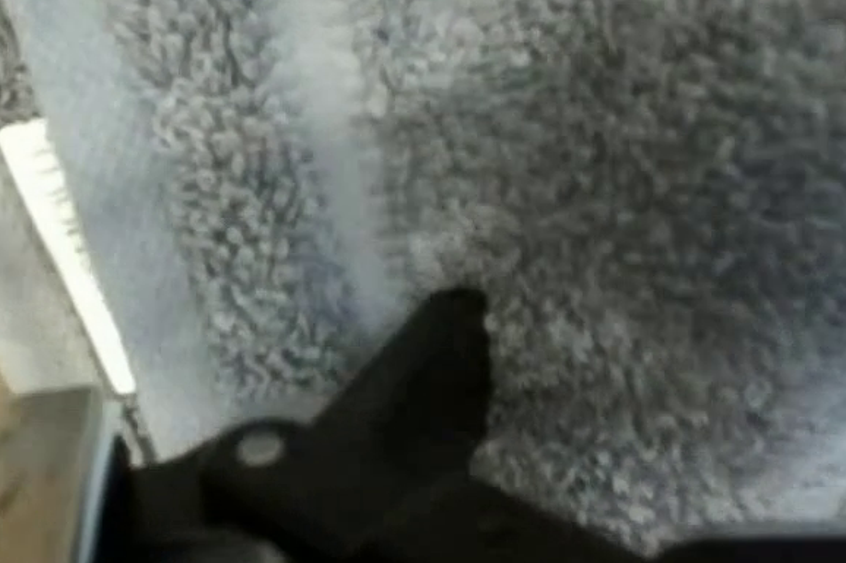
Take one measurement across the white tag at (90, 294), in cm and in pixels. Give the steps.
Physical span ≈ 4.2 cm
Endpoints: (17, 123), (133, 395)
Span in the image = √((133 - 17)² + (395 - 123)²) = 296 px
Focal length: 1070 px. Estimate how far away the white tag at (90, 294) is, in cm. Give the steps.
Depth = focal length · physical span / span in the image = 1070 · 4.2 / 296 = 15.2 cm
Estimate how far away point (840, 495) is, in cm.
16.0
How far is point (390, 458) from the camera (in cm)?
10.7
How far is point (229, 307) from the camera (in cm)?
15.0
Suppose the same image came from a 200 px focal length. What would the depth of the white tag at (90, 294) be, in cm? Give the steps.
Depth = focal length · physical span / span in the image = 200 · 4.2 / 296 = 2.8 cm
